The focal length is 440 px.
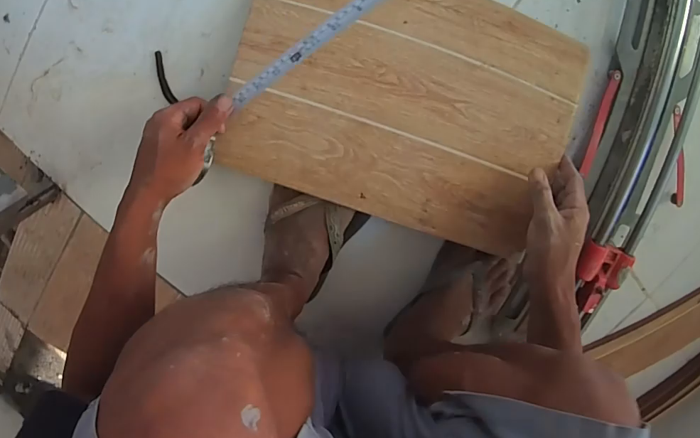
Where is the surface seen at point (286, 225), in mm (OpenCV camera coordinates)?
(-76, 8, 524)

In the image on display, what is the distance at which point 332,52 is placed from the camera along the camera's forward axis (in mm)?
454

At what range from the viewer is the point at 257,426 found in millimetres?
179

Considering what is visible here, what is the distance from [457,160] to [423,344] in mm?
247

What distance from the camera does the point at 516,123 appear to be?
477 millimetres

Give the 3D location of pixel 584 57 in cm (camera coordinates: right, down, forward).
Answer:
(30.2, -18.5, 46.3)

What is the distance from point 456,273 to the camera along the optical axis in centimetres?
55.6

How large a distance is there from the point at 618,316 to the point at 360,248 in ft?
1.57

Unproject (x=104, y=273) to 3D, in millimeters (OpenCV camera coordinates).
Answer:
(-238, 60, 380)

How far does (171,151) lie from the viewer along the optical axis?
1.324 feet

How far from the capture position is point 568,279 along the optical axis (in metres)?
0.42

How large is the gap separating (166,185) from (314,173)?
164 mm

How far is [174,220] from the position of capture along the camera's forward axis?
0.73 m

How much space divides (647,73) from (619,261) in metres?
0.24

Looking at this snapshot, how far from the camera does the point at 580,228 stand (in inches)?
16.76

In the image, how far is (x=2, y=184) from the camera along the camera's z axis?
1.518 ft

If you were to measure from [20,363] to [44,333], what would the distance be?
0.779 feet

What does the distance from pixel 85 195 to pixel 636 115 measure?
79.9 cm
